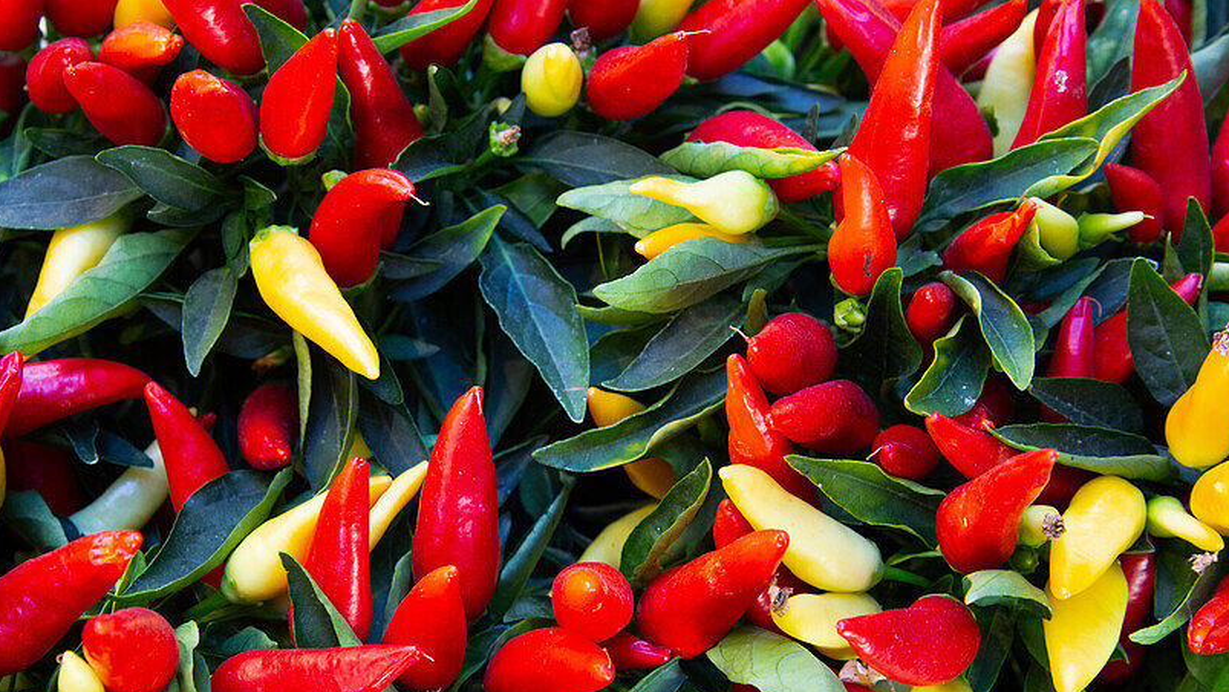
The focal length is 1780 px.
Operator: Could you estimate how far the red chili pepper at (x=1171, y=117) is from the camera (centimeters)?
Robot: ~34.2 cm.
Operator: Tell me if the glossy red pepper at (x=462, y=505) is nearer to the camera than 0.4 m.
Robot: Yes.
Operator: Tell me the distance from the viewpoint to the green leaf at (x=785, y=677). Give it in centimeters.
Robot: ~30.4 cm.
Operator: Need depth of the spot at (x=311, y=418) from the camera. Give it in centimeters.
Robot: ~35.0 cm.
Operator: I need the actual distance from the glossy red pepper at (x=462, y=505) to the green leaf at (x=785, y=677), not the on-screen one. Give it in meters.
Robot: ~0.063 m.
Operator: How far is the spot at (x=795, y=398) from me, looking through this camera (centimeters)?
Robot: ~31.5 cm.
